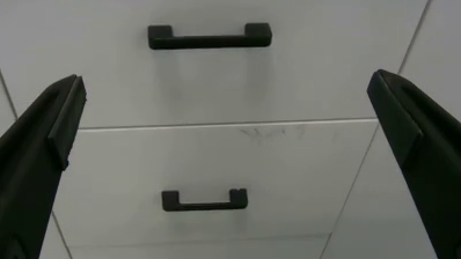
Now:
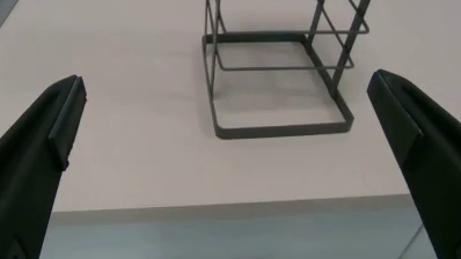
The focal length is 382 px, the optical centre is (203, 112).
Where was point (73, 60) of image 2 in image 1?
out of view
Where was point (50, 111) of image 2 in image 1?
on the gripper
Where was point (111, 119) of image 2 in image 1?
out of view
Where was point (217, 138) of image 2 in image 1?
out of view
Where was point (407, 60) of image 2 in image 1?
out of view
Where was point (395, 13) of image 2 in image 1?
out of view
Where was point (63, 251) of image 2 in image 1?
out of view
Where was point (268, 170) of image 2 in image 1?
out of view
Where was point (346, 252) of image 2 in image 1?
out of view
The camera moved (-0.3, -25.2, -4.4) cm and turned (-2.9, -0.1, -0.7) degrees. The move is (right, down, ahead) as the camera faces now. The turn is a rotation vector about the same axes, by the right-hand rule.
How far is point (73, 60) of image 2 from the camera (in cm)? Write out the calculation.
In image 1: out of view, so can't triangulate
Estimated depth: about 41.2 cm
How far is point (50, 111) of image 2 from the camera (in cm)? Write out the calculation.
In image 1: it moves with the camera, so can't triangulate
Estimated depth: about 11.0 cm
